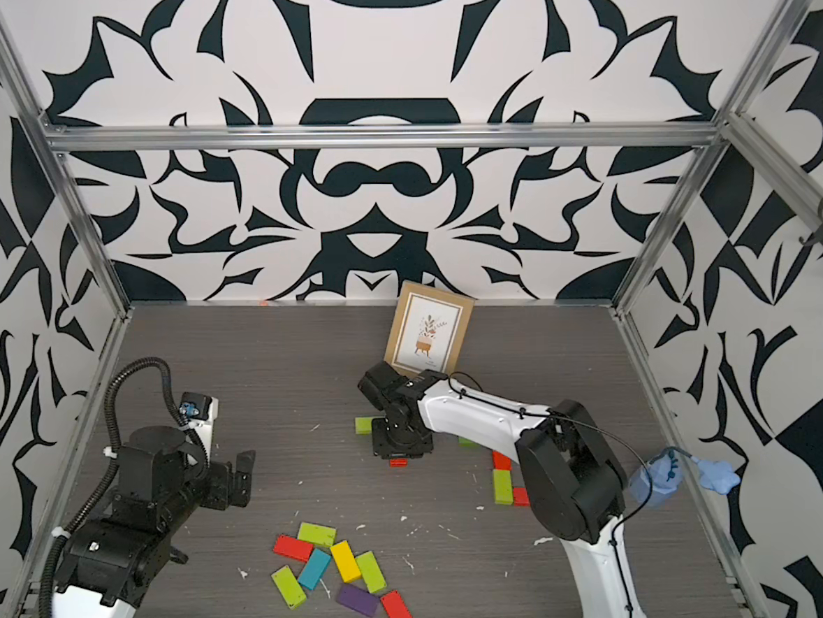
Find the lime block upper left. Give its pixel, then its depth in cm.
(326, 535), 88.0 cm
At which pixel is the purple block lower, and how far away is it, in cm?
(350, 596), 83.1 cm
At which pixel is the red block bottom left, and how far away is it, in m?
(400, 617), 0.808 m
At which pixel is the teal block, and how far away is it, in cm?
(316, 565), 85.3 cm
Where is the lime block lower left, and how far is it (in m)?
(286, 581), 0.836 m
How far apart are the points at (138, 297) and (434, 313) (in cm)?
71.5
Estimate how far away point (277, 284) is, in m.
1.236
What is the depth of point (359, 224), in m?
1.108
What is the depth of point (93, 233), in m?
1.100
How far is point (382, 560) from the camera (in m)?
0.868
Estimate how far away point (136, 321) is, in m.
1.219
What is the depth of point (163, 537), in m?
0.529
